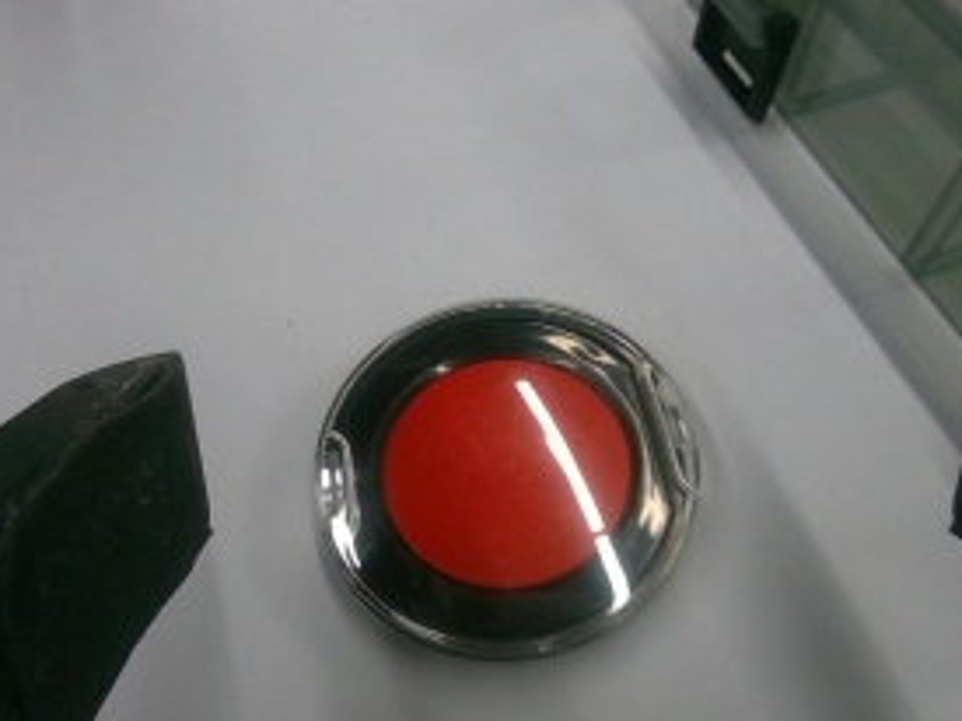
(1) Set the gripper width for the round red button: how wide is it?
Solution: approx. 1.6 inches
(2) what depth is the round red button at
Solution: approx. 4.9 inches
